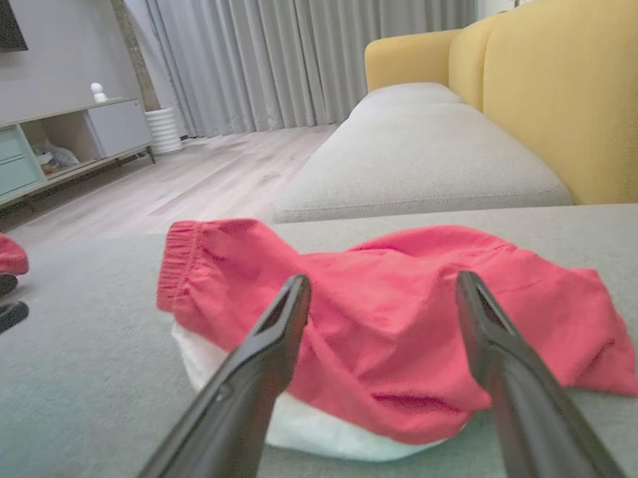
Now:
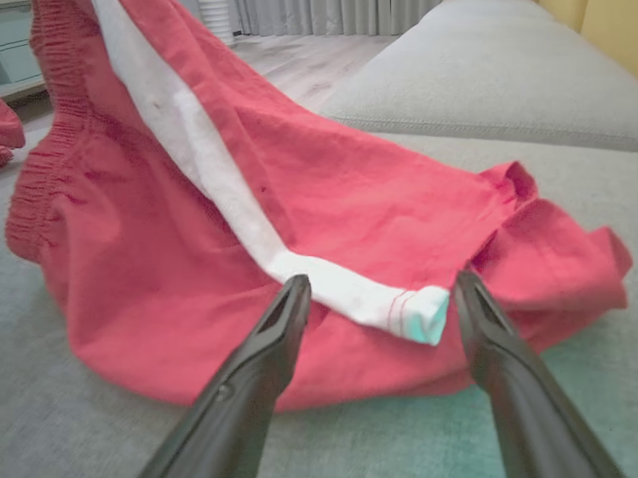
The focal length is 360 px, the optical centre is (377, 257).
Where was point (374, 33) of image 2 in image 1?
[313, 123]
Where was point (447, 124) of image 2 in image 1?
[378, 204]
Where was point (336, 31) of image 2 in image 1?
[278, 126]
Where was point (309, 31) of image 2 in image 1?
[252, 129]
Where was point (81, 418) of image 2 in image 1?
[138, 451]
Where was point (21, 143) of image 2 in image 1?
[25, 270]
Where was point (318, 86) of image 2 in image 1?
[268, 177]
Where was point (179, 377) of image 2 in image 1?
hidden
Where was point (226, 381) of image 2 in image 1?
on the gripper
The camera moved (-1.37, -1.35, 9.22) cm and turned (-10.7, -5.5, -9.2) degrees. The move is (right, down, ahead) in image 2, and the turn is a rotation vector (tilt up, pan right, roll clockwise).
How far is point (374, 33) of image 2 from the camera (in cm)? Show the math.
In image 1: (313, 123)
Lens distortion: small
With the camera's turn undone = (313, 123) rotated by (10.7, 5.5, 9.2) degrees = (373, 35)
Parallax in y = 35 - 33 = 2 px, too small to triangulate
Estimated depth: about 323.8 cm
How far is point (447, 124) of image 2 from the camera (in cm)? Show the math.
In image 1: (378, 204)
Lens distortion: small
With the camera's turn undone = (378, 204) rotated by (10.7, 5.5, 9.2) degrees = (428, 136)
Parallax in x = 428 - 447 = -19 px
Pixels from centre = 428 - 377 = 51 px
Depth = (focal length * move right - pixels from centre * move ahead) / parallax = (360 * (-1.37) - 51 * 9.22) / (-19) = (-493.2 - 470.22) / (-19) = -963.42 / (-19) = 50.7 cm
